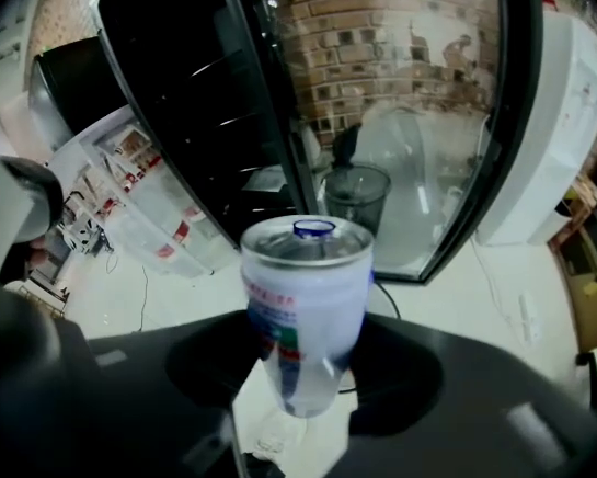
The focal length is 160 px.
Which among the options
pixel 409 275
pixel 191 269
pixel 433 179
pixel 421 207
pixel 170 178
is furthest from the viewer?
pixel 191 269

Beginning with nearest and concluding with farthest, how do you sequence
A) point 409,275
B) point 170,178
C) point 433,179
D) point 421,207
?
point 433,179
point 421,207
point 409,275
point 170,178

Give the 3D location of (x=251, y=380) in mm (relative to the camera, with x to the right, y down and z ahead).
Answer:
(-164, 494, 463)

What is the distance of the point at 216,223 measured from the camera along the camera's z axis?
0.56 metres

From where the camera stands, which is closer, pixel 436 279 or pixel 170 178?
pixel 436 279

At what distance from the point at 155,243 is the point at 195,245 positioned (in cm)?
21.7

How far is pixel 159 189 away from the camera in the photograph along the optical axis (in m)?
0.55

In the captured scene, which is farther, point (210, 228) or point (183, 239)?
point (210, 228)

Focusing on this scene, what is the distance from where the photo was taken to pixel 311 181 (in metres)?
0.31

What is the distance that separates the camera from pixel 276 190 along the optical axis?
0.58 meters

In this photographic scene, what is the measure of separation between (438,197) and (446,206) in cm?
3.0

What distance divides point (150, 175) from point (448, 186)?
88.1cm

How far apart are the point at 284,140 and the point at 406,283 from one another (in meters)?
0.55

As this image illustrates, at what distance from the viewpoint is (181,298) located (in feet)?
2.46

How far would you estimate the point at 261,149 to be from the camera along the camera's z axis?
2.100 feet

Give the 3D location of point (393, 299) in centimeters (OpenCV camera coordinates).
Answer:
(30.7, 19.8, 47.4)

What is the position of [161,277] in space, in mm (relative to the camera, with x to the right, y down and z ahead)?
(-876, 254, 872)

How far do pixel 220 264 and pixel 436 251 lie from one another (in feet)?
2.89

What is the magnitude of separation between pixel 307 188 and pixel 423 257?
382 mm

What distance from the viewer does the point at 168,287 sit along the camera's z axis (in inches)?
32.07

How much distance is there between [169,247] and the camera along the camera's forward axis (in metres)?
0.61

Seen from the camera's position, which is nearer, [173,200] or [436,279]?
[436,279]

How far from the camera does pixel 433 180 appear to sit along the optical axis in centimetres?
24.2
